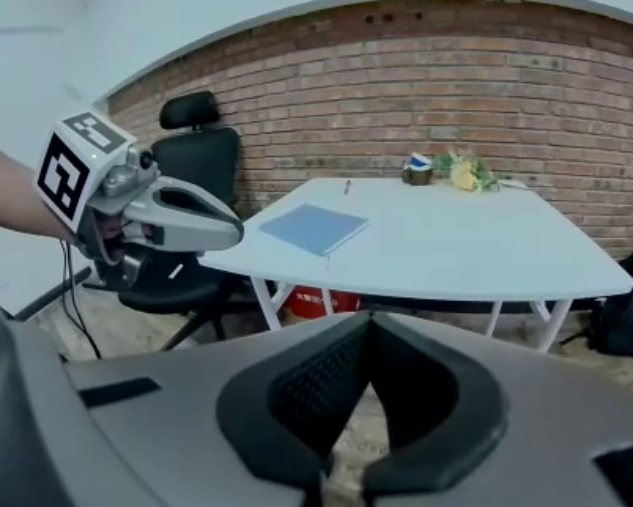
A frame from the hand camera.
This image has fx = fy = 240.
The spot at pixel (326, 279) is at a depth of 0.386 m.
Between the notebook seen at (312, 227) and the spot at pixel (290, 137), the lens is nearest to the notebook seen at (312, 227).
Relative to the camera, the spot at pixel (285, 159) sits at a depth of 1.107 m.
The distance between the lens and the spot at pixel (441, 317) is 1.154 m.
